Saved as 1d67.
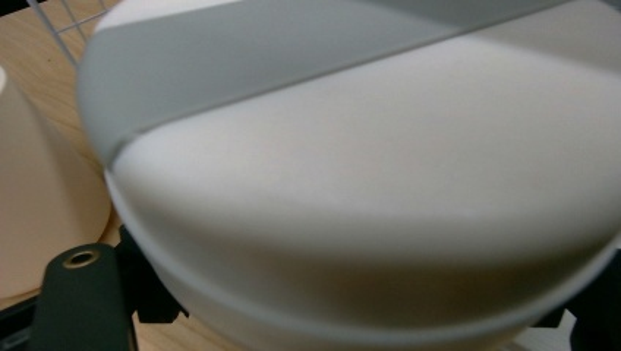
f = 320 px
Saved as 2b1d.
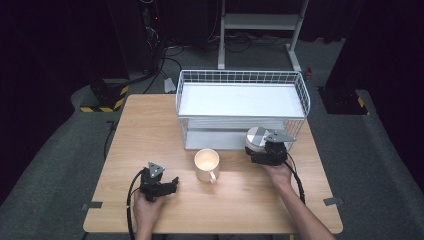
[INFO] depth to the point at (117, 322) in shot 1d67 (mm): 51
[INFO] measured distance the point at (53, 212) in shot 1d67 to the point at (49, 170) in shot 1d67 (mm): 23
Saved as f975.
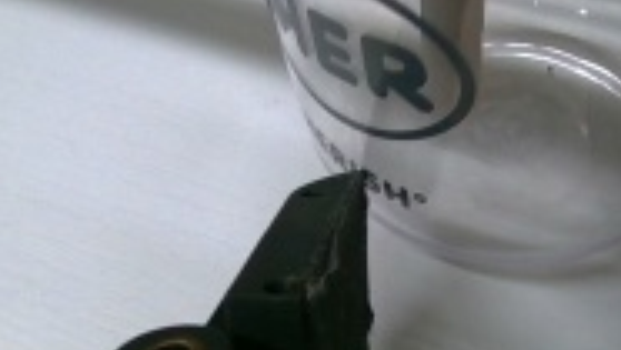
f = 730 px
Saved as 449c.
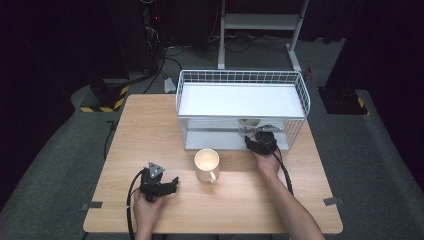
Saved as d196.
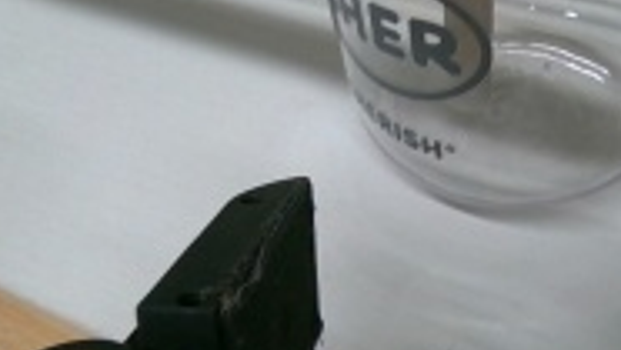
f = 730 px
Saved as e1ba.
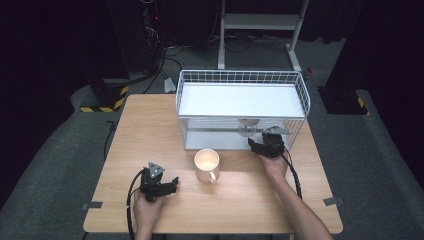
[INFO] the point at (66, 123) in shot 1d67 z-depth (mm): 258
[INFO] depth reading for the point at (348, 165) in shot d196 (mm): 168
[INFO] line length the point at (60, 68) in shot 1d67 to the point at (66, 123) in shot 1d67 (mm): 102
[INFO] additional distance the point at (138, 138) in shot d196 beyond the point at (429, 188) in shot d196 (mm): 32
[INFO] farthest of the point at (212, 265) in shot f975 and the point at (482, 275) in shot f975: point at (212, 265) in shot f975
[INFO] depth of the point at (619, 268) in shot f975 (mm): 99
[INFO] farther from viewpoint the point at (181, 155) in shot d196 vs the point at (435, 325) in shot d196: point at (181, 155) in shot d196
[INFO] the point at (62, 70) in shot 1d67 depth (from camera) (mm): 313
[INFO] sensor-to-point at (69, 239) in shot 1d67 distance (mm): 167
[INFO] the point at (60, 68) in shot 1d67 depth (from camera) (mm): 317
